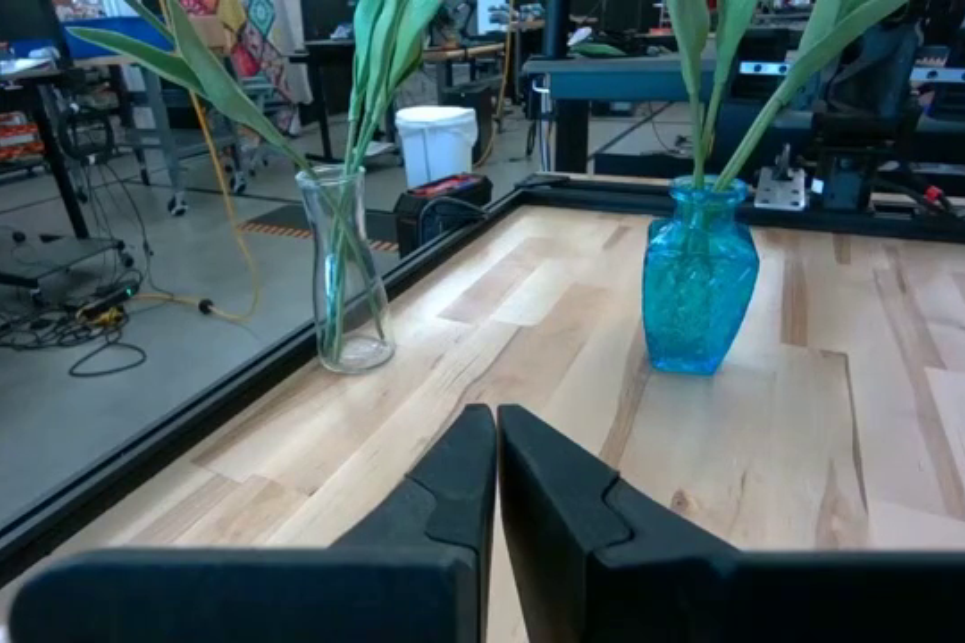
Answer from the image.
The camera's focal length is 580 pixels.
**Someone behind the camera is looking at the green leaf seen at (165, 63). Which way should they turn their head to see the blue vase, right or left? Answer in JSON.**
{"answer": "right"}

**A puck slides from the green leaf horizontally toward the right border of the image. Will it go over the image's central vertical line? Answer in JSON.**
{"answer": "yes"}

